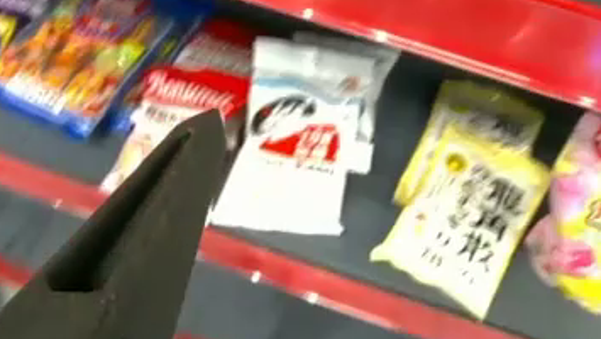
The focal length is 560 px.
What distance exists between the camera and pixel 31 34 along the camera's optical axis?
0.739 metres

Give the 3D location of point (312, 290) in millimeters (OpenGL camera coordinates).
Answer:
(16, -132, -618)

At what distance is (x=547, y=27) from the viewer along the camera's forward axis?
209mm

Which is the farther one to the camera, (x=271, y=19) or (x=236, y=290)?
(x=236, y=290)

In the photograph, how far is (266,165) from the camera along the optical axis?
627 millimetres

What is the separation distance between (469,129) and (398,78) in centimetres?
12.5

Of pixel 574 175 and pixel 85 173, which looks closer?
pixel 574 175

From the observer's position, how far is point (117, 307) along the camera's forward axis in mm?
86

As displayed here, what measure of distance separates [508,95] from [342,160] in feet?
0.793

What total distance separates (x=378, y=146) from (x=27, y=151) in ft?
1.306

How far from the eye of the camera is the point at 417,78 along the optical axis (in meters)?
0.713

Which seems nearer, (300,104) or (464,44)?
(464,44)

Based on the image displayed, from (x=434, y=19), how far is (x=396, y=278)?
398 millimetres

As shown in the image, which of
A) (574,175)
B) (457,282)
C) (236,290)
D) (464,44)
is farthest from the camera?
(236,290)

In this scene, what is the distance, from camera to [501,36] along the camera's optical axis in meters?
0.218

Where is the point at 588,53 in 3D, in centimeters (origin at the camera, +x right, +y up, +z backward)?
(11.5, 4.7, -20.7)

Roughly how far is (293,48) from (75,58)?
0.264 m

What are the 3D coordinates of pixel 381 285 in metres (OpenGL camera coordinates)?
(0.086, -0.121, -0.579)

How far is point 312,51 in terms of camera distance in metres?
0.660

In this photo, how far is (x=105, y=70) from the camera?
706mm

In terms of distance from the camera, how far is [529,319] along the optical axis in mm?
553

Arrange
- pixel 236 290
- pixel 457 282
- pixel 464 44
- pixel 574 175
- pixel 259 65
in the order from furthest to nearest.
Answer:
pixel 236 290
pixel 259 65
pixel 457 282
pixel 574 175
pixel 464 44

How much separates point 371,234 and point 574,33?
0.422 metres
